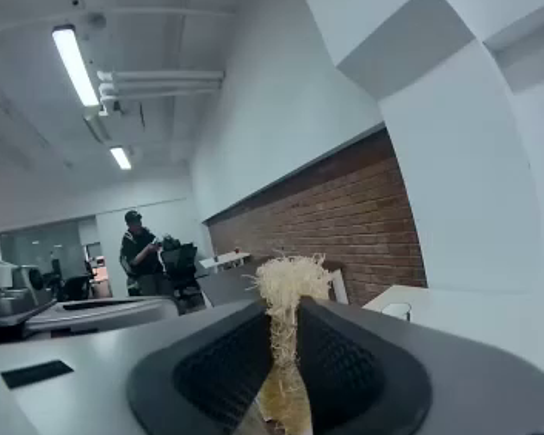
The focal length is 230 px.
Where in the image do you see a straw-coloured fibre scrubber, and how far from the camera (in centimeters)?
[288, 289], 11.5 centimeters

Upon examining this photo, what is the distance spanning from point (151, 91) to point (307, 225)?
2.136 meters

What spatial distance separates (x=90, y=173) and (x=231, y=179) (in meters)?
3.962

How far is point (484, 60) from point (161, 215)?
5.432m

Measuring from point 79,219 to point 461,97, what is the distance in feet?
20.474

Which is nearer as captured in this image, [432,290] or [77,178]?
[432,290]

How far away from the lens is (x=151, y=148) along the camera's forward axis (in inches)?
165.03

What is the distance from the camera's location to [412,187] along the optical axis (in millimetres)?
709

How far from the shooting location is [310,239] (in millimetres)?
1706

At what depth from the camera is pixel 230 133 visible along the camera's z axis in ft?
7.583

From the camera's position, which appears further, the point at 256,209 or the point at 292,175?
the point at 256,209

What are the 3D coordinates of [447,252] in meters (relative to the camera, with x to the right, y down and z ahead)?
(0.563, 0.129, 0.644)

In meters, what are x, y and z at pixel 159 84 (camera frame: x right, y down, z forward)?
(-1.170, -1.314, 2.016)

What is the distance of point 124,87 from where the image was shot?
1.881 meters

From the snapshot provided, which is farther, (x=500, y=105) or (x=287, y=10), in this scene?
(x=287, y=10)

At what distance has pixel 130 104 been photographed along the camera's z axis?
238.9cm

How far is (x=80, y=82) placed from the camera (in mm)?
1578

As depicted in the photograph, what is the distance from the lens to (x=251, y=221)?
2685mm
